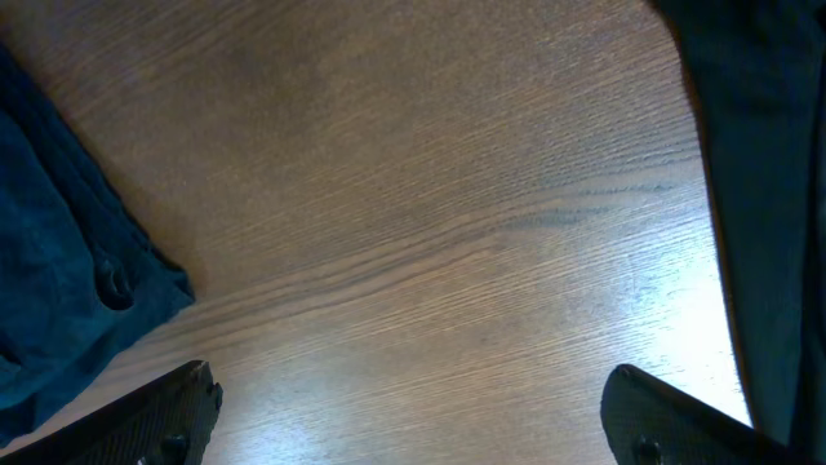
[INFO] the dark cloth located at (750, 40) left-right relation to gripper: right
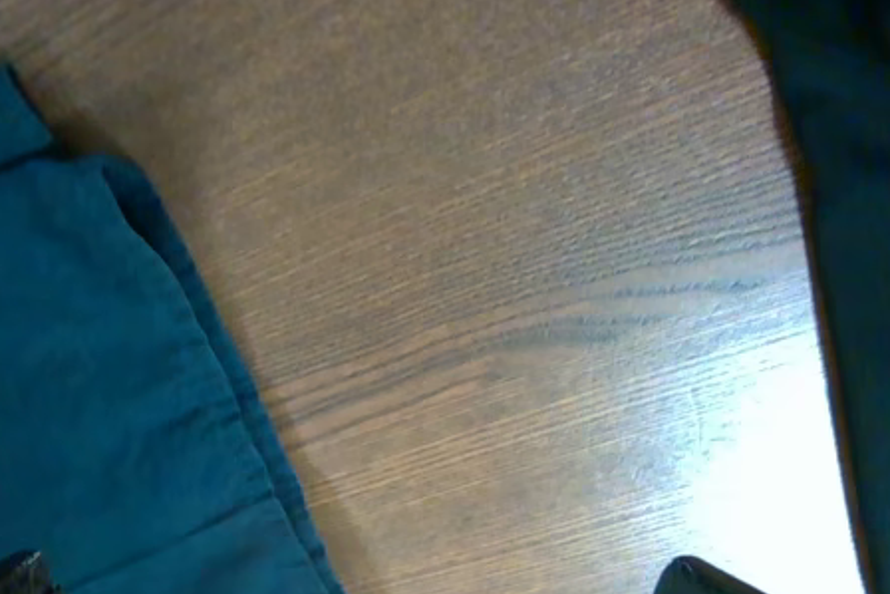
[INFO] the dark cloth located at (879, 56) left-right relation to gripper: right
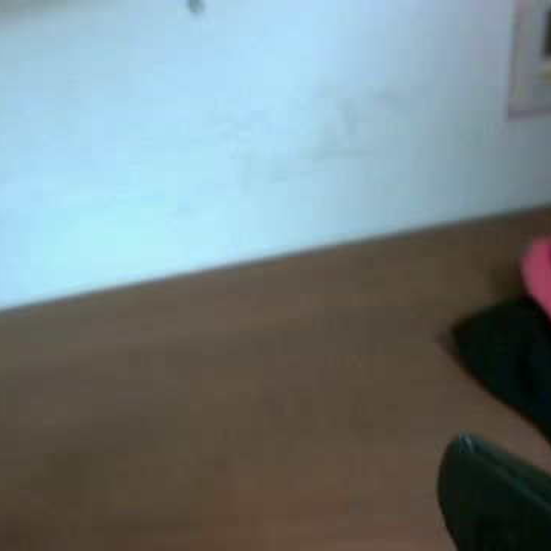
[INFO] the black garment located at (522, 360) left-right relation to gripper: right
